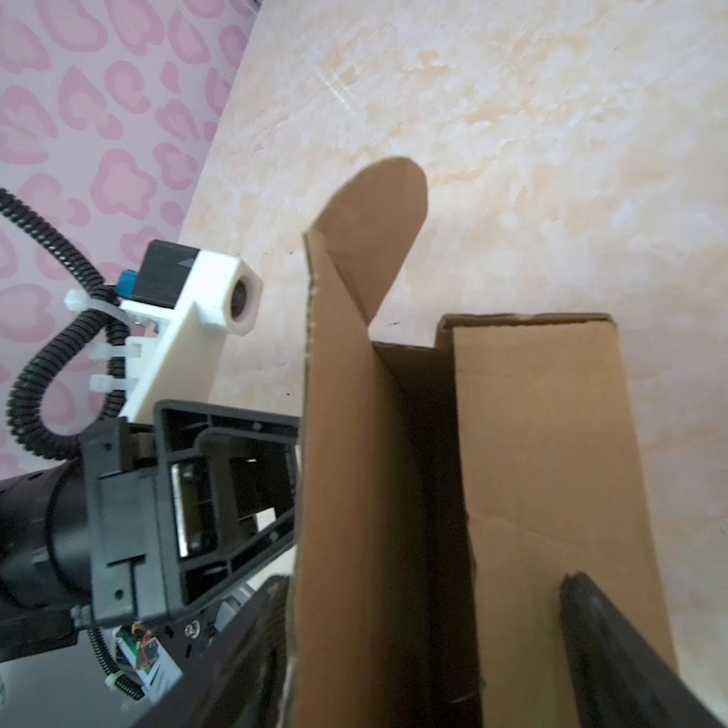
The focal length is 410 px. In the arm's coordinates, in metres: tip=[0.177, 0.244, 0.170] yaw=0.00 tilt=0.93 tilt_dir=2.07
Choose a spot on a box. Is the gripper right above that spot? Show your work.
Box: at (472, 489)
Spot straight below the gripper: (578, 544)
Gap right in the picture: about 0.010 m, ignoring height (the point only appears left of the landing spot because of the viewpoint)
Gap up in the picture: about 0.023 m
Picture right, in the arm's axes = (cos(yaw), sin(yaw)) = (cos(0.00), sin(0.00)) = (1.000, 0.000)
Picture up, in the arm's axes = (-sin(yaw), cos(yaw)) = (0.000, 1.000)
Move = gap right * picture right + gap up * picture up = 0.010 * (1.000, 0.000) + 0.023 * (0.000, 1.000) = (0.010, 0.023) m
Goal = tip + move = (0.177, 0.244) + (0.010, 0.023) = (0.187, 0.267) m
Length of the move = sqrt(0.010^2 + 0.023^2) = 0.025 m
Lined up (within 0.02 m)? 0.025 >= 0.02, so no
